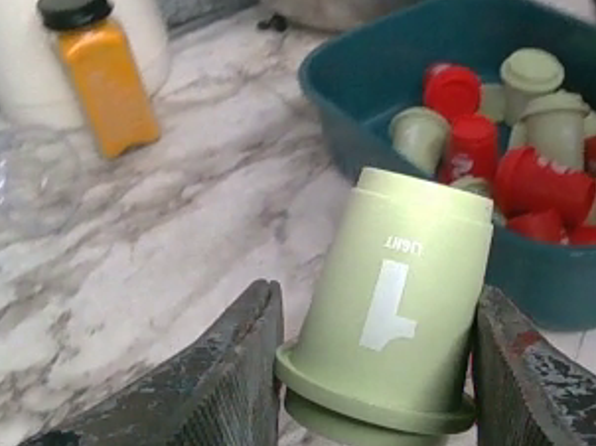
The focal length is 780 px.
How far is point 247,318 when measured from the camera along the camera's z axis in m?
0.122

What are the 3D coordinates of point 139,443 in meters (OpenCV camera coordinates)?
(-0.015, 0.021, 0.077)

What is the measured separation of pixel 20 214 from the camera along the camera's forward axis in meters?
0.496

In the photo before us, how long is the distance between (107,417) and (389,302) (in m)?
0.049

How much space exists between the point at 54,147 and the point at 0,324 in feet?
0.519

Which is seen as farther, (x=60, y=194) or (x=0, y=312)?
(x=60, y=194)

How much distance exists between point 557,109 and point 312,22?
261 millimetres

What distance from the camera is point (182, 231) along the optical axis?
460 millimetres

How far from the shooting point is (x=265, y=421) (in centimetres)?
11.7

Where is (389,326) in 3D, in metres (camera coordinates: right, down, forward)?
(0.014, 0.016, 0.120)

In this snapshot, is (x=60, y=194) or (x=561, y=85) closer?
(x=561, y=85)

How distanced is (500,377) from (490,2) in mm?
419

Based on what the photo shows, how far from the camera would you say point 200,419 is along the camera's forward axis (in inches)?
3.37

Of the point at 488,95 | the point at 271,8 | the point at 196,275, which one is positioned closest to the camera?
the point at 196,275

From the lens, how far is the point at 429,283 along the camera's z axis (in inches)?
4.75

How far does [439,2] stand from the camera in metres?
0.488

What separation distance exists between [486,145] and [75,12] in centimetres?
25.2

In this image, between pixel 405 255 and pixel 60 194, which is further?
pixel 60 194

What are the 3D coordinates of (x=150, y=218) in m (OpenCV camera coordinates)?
(-0.086, -0.003, 0.475)

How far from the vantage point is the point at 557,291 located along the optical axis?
0.321 m

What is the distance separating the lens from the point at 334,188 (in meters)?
0.465

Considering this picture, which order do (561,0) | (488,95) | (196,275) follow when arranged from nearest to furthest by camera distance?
(196,275)
(488,95)
(561,0)
